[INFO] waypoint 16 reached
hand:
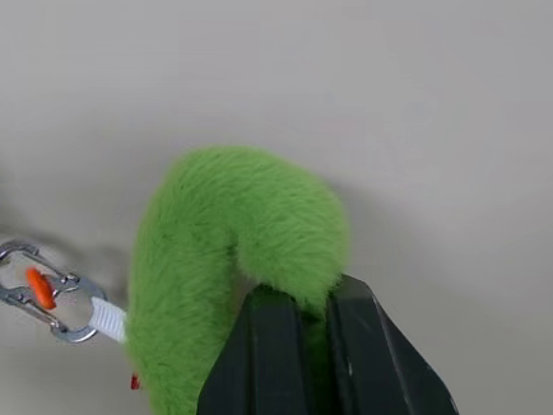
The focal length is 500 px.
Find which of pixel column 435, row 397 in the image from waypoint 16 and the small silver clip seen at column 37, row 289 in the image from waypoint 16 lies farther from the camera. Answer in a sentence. I'd go with the small silver clip seen at column 37, row 289 in the image from waypoint 16.
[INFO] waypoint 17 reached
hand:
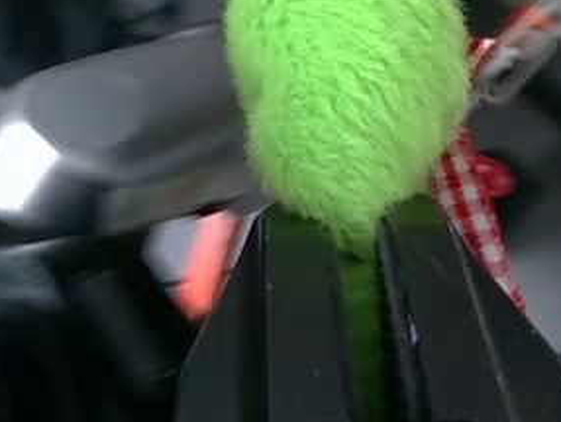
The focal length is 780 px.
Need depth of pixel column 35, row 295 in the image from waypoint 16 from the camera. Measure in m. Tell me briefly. Looks like 0.116 m.
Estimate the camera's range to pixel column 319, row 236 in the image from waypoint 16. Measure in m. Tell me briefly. About 0.085 m from the camera.
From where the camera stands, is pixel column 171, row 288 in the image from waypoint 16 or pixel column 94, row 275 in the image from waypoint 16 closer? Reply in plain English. Pixel column 171, row 288 in the image from waypoint 16, it seems.
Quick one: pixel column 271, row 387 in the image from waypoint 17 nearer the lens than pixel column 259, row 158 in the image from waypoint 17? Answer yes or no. Yes
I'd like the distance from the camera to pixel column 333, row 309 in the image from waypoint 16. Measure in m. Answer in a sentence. It's roughly 0.074 m from the lens.
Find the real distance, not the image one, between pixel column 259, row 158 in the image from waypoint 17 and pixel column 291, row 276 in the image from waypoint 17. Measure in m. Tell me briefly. About 0.020 m.
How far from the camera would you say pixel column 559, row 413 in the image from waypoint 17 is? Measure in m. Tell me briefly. About 0.065 m.
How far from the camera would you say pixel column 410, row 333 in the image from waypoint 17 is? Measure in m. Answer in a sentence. That's 0.070 m.
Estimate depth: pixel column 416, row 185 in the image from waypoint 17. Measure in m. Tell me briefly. 0.083 m.
